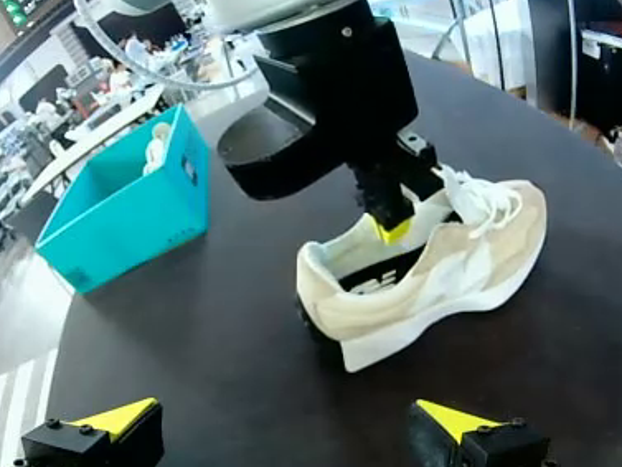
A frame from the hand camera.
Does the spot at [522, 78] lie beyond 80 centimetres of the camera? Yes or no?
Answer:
Yes.
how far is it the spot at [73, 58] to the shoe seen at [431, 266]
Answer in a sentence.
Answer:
The direct distance between the spot at [73, 58] and the shoe seen at [431, 266] works out to 706.3 centimetres.
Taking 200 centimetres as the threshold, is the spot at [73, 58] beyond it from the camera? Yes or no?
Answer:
Yes.
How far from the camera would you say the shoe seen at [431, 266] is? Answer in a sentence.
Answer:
The shoe seen at [431, 266] lies at roughly 26.3 centimetres from the camera.
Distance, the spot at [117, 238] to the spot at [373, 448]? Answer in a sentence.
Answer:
Measured in 3D, the distance from the spot at [117, 238] to the spot at [373, 448] is 49.0 centimetres.
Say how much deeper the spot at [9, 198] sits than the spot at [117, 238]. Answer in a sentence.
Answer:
The distance from the camera to the spot at [9, 198] exceeds that to the spot at [117, 238] by 352.9 centimetres.
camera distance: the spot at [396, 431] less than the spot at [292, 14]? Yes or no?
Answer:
No.
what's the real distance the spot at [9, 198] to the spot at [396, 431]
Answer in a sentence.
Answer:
The straight-line distance between the spot at [9, 198] and the spot at [396, 431] is 623.8 centimetres.
